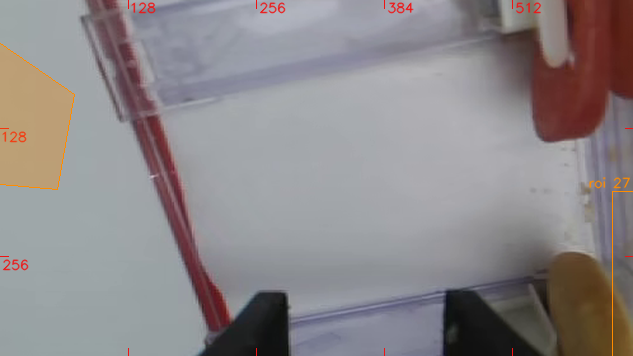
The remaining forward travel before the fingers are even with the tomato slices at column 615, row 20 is 79mm.
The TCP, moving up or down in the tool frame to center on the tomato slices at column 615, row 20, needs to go 51mm up.
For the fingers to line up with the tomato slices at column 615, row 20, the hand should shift 71mm right.
